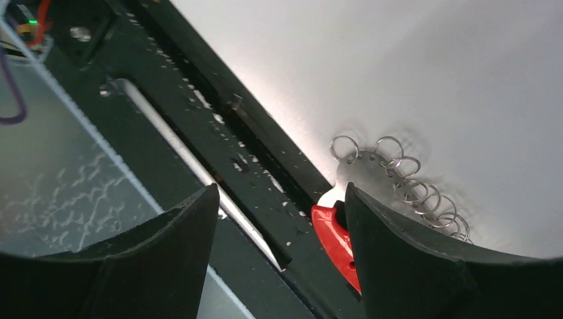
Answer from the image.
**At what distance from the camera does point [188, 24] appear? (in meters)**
0.246

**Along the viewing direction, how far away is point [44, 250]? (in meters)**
0.375

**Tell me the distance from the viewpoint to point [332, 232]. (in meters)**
0.237

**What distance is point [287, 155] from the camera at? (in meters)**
0.246

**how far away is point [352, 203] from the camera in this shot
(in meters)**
0.138

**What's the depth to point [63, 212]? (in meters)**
0.345

